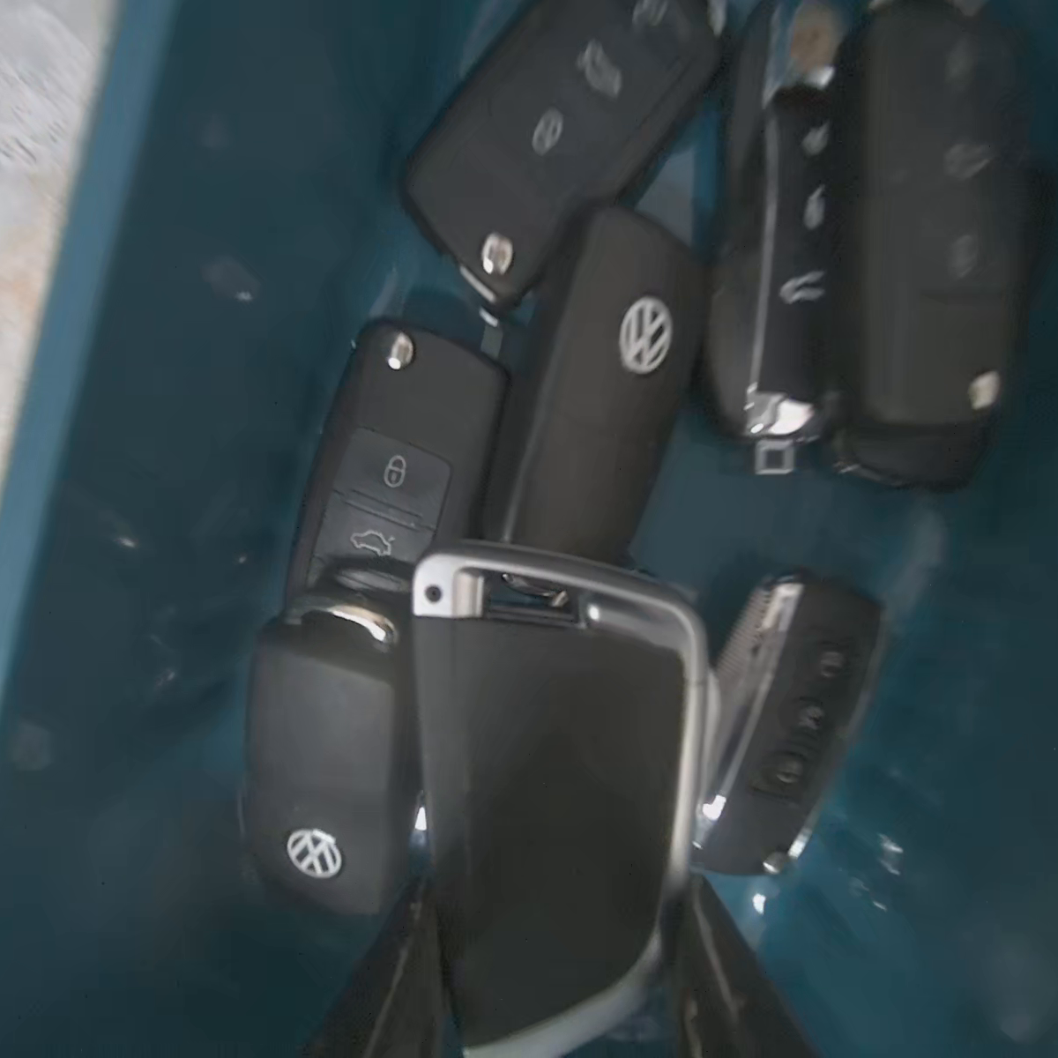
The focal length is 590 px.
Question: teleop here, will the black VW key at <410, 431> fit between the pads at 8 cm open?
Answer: Yes.

